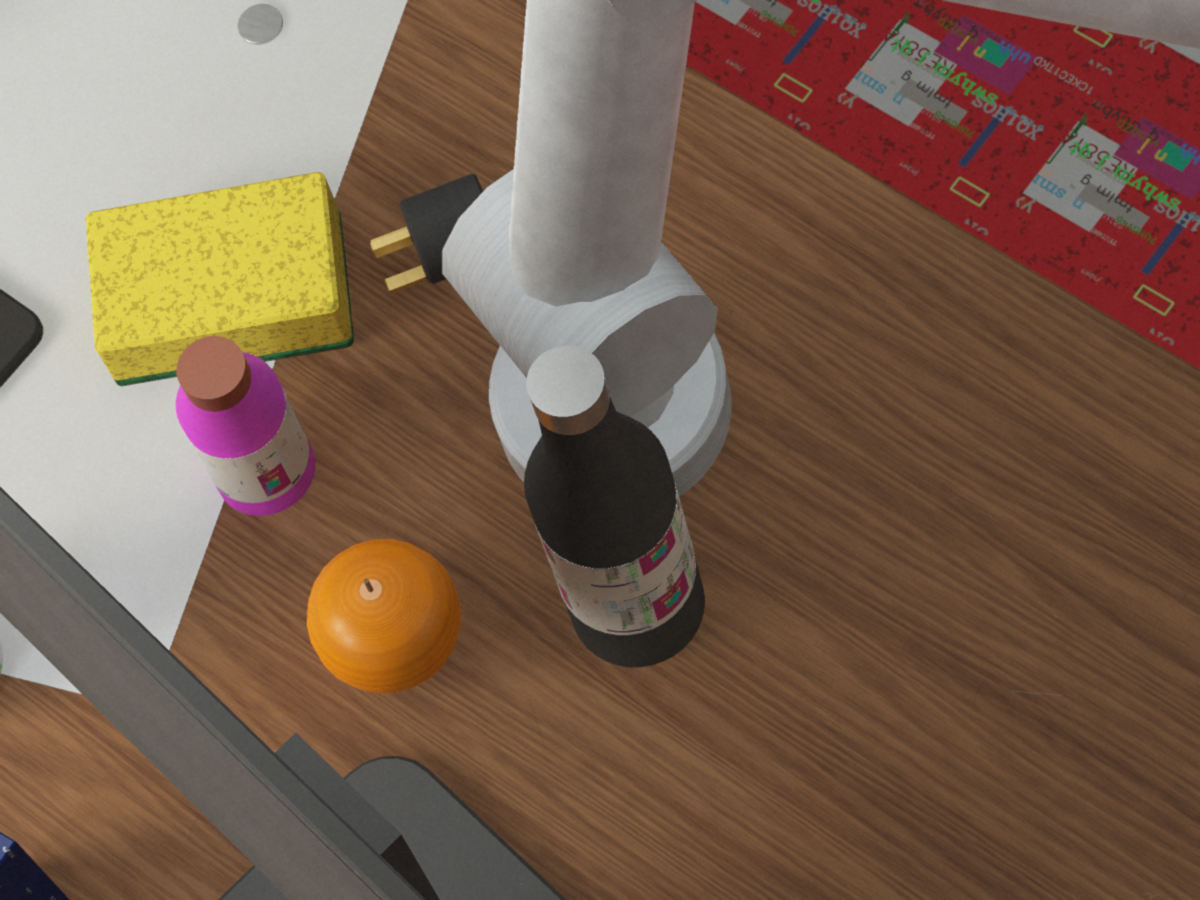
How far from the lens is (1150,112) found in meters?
2.59

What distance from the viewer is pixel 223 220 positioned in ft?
5.21

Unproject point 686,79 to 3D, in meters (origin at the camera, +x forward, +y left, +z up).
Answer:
(1.633, -0.041, 0.175)

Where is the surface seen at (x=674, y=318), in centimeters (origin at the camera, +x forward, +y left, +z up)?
(142.5, -3.1, 5.4)

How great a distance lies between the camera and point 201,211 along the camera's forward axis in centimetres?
159.2

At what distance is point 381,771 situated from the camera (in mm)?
1500

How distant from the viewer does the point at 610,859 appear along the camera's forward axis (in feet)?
4.86

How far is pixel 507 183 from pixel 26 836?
362mm

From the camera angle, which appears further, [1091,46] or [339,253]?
[1091,46]

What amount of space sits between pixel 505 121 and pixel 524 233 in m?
0.25

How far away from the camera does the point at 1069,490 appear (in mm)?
1523

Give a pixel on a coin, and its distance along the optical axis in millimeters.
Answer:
[260,24], 1674 millimeters

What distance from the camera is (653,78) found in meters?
1.29

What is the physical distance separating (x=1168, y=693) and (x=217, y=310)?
0.46m

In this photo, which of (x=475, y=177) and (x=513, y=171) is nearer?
(x=513, y=171)

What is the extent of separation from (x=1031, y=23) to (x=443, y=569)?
4.115ft

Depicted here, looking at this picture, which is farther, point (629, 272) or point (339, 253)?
point (339, 253)

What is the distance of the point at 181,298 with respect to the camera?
1574 mm
